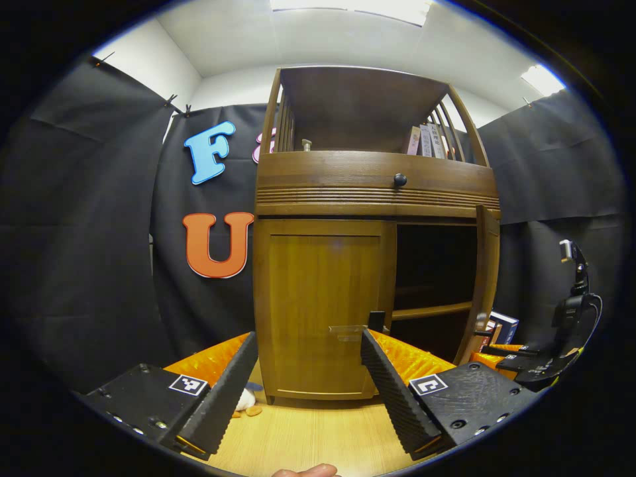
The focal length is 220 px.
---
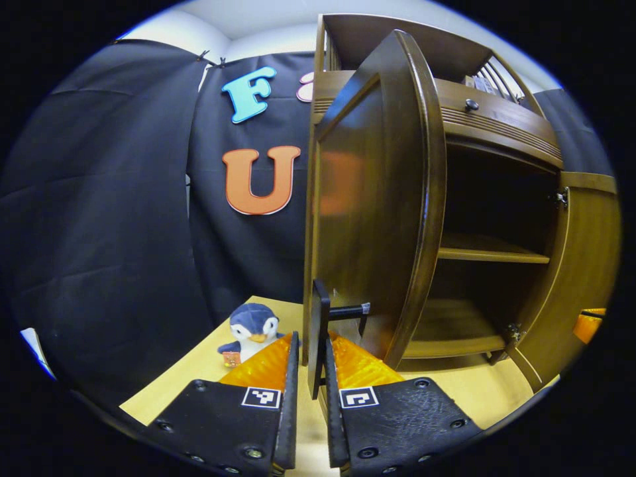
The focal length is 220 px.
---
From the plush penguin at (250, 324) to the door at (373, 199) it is 31.9cm.
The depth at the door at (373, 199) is 15.4cm.
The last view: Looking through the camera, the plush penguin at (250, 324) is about 33.4cm away.
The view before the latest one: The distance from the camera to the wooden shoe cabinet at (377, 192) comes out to 36.6cm.
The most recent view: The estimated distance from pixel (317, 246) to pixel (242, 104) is 79.1cm.
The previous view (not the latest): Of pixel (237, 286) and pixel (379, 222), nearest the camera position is pixel (379, 222).
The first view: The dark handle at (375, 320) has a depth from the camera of 36.1cm.
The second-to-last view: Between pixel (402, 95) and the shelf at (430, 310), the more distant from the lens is pixel (402, 95).
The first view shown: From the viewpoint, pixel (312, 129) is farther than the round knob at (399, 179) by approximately 42.7cm.
